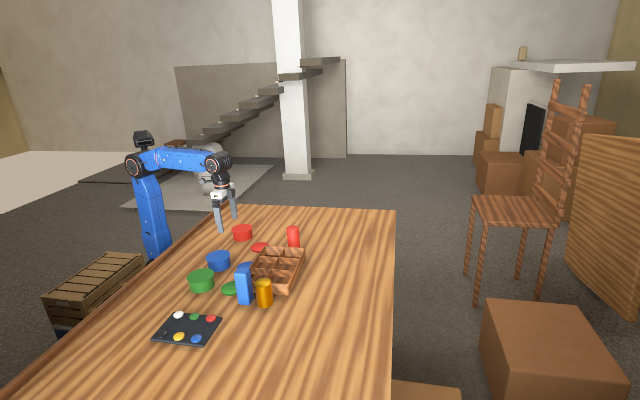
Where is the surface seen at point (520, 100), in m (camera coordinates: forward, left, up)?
(4.465, -2.500, 1.241)

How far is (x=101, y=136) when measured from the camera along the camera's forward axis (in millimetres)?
7158

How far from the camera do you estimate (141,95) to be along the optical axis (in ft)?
21.798

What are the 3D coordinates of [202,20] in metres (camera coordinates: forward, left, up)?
(5.912, 1.940, 2.963)

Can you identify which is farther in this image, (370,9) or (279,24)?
(370,9)

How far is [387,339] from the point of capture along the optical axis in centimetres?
105.4

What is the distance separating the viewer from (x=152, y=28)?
613.2cm

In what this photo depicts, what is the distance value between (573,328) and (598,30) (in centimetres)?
503.7

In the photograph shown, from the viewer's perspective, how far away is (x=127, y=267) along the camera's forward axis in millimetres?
2230

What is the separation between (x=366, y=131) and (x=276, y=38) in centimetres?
226.2

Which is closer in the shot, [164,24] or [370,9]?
[370,9]

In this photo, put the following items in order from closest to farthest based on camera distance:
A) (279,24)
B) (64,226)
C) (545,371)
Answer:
(545,371) < (64,226) < (279,24)

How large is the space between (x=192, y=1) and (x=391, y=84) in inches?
138.01

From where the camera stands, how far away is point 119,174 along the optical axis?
220.56 inches

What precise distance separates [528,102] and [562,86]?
129.2cm

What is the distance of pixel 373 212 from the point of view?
1.899 metres

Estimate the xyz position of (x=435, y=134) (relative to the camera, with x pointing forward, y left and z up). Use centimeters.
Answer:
(583.6, -188.2, 106.7)

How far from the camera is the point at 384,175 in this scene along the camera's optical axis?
507.6 cm

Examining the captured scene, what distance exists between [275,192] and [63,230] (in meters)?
2.351

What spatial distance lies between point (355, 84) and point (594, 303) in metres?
4.445

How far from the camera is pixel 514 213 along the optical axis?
7.272 feet

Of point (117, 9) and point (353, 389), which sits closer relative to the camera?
point (353, 389)

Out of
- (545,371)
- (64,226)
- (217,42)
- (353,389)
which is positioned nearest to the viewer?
(353,389)
